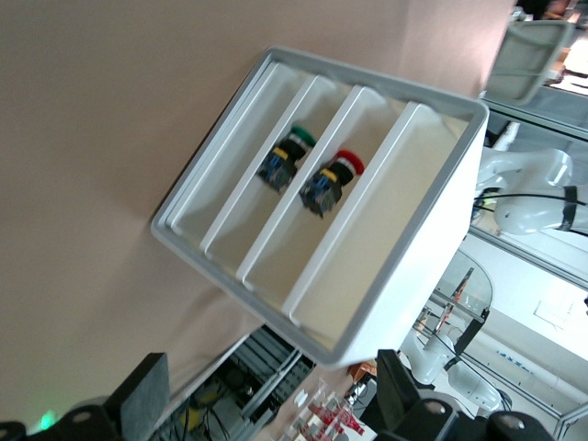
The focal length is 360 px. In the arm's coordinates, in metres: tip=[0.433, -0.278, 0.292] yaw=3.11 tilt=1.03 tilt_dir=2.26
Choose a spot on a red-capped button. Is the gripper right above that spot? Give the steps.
Red-capped button: at (333, 179)
Going straight down, the gripper lands at: (28, 138)
Offset right in the picture ≈ 0.208 m
Offset up in the picture ≈ -0.080 m
Picture right, in the arm's axes = (cos(yaw), sin(yaw)) = (cos(3.11), sin(3.11)) = (-1.000, 0.032)
Picture up, in the arm's axes = (-sin(yaw), cos(yaw)) = (-0.032, -1.000)
Move = offset right · picture right + offset up · picture up = 0.208 · (-1.000, 0.032) + (-0.080) · (-0.032, -1.000) = (-0.205, 0.087) m
New position = tip + move = (0.433, -0.278) + (-0.205, 0.087) = (0.228, -0.191) m
Length of the move = √((-0.205)² + 0.087²) = 0.223 m
Lined up (within 0.02 m)? 0.223 ≥ 0.02, so no
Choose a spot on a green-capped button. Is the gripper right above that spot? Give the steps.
Green-capped button: at (287, 158)
Going straight down, the gripper lands at: (28, 138)
Offset right in the picture ≈ 0.201 m
Offset up in the picture ≈ -0.078 m
Picture right, in the arm's axes = (cos(yaw), sin(yaw)) = (cos(3.11), sin(3.11)) = (-1.000, 0.032)
Picture up, in the arm's axes = (-sin(yaw), cos(yaw)) = (-0.032, -1.000)
Move = offset right · picture right + offset up · picture up = 0.201 · (-1.000, 0.032) + (-0.078) · (-0.032, -1.000) = (-0.199, 0.084) m
New position = tip + move = (0.433, -0.278) + (-0.199, 0.084) = (0.234, -0.194) m
Length of the move = √((-0.199)² + 0.084²) = 0.216 m
Lined up (within 0.02 m)? 0.216 ≥ 0.02, so no
